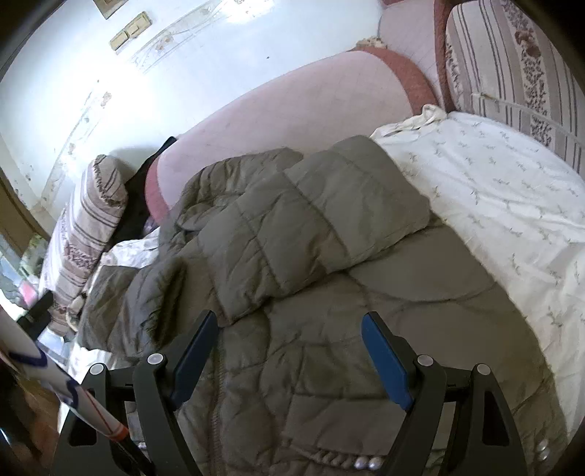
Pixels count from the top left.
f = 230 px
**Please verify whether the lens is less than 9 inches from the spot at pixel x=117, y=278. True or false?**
false

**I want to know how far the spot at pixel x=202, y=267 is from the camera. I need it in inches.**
around 10.4 inches

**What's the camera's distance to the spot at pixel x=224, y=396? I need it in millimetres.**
around 172 millimetres

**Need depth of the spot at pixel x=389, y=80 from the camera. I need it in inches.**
around 14.0 inches

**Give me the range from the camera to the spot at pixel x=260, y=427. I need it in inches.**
around 5.5 inches

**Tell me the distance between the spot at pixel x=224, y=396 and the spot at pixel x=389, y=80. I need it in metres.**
around 0.617 metres

